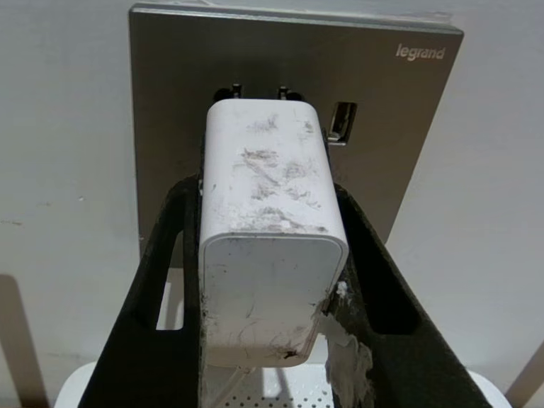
### In this picture, how far from the camera is the wall socket located at (189, 115)? Give it in cm. Roughly is fine.
approx. 13 cm

### Quick one: depth of the spot at pixel (314, 210)? Give it in cm. Roughly is fine.
approx. 10 cm

### Now determine: the adapter located at (268, 228) or the spot at pixel (415, 236), which is farther from the camera?
the spot at pixel (415, 236)

### Which object lies further away from the lens, the spot at pixel (267, 320) or the spot at pixel (400, 230)?
the spot at pixel (400, 230)

